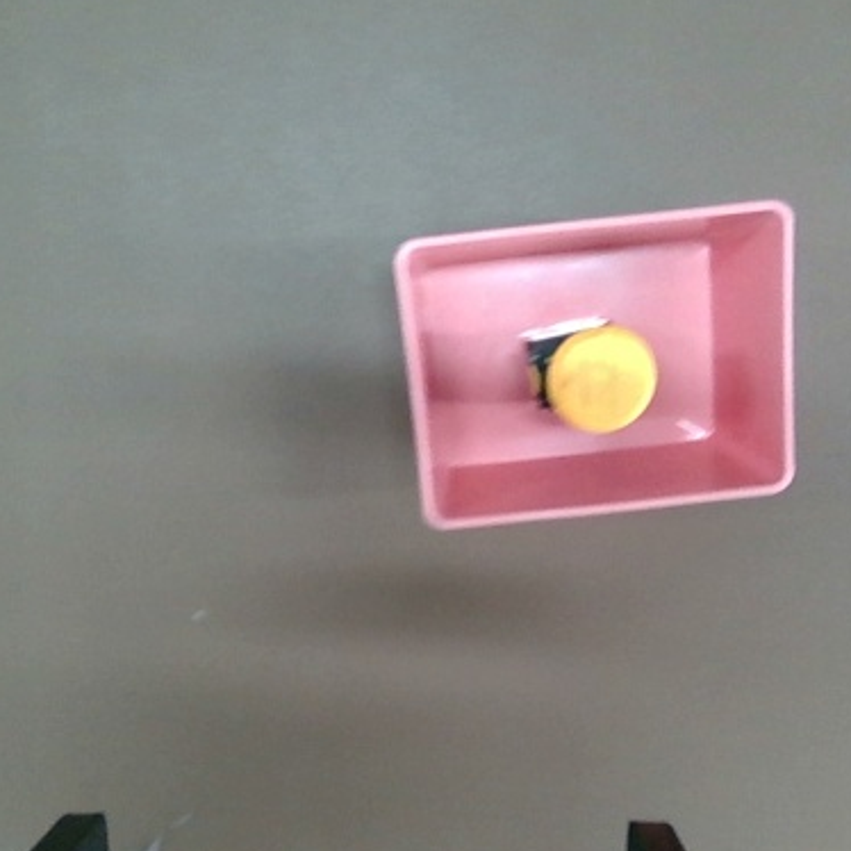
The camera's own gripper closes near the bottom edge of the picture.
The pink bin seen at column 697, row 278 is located 305 mm from the end effector's fingertips.
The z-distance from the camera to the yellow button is 316 mm.
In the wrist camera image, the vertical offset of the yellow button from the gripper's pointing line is 96 mm up.
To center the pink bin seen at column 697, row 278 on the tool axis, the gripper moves 129 mm to the right and 140 mm up.
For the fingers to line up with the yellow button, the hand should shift 73 mm to the right.
